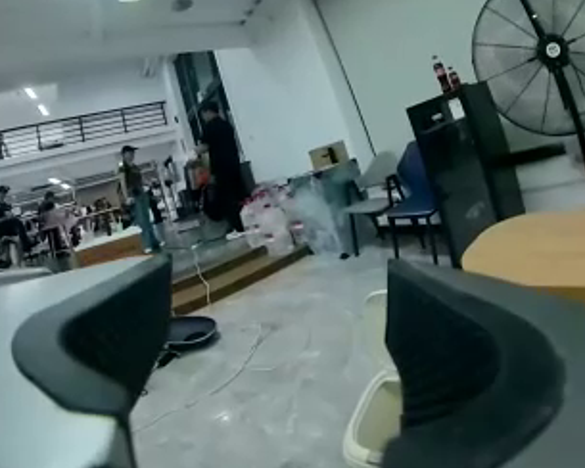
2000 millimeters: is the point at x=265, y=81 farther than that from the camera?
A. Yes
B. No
A. Yes
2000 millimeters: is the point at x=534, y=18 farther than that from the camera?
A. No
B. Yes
A. No
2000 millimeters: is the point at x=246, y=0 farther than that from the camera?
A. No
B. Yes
B. Yes
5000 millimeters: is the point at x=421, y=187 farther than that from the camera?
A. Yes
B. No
B. No
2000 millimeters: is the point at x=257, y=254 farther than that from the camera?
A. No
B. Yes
B. Yes
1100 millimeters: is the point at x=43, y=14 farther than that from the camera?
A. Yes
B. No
A. Yes
